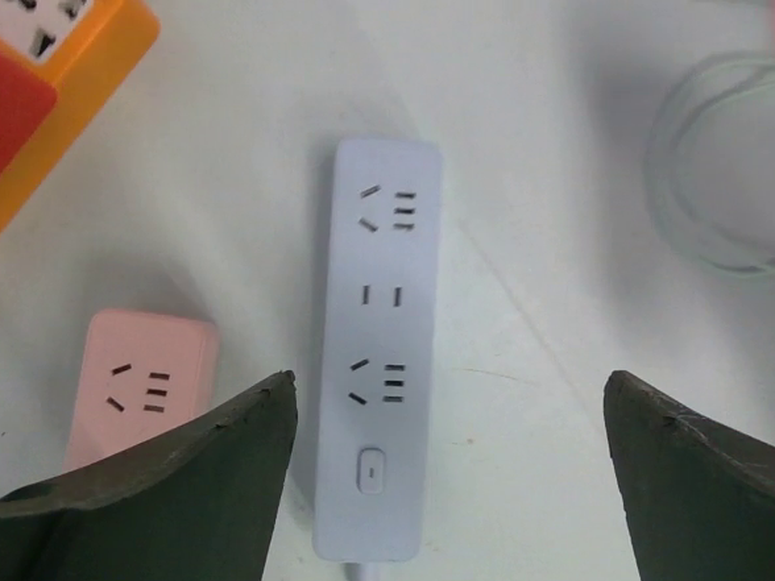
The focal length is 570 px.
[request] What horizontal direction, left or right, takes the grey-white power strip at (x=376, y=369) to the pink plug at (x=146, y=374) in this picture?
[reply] Left.
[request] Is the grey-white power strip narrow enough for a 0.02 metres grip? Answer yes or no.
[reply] No.
